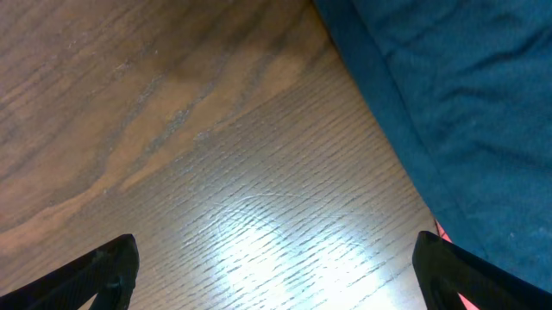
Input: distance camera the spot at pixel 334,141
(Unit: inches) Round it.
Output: 7 inches
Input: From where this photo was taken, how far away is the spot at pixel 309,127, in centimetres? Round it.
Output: 18 centimetres
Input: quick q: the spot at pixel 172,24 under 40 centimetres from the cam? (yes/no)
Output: yes
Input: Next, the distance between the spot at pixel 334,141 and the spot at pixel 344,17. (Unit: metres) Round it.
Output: 0.07 metres
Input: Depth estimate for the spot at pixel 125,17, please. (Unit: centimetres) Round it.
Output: 17 centimetres
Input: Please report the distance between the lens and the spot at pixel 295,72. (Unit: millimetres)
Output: 173 millimetres
